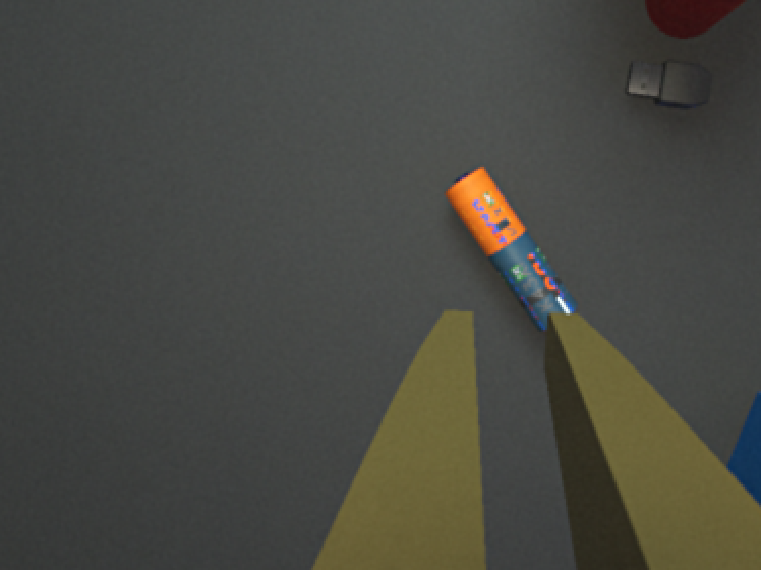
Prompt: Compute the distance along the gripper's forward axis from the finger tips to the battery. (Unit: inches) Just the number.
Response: 4.3

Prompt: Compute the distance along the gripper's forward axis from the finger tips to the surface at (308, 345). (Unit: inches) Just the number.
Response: 4.7

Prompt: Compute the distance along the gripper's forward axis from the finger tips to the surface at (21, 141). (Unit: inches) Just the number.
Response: 6.0

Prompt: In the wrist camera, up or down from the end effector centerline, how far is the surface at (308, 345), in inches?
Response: down: 3.1

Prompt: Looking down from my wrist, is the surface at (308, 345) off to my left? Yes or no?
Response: Yes.

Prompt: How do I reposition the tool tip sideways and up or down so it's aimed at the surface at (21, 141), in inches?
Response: left: 7.7 / up: 0.0

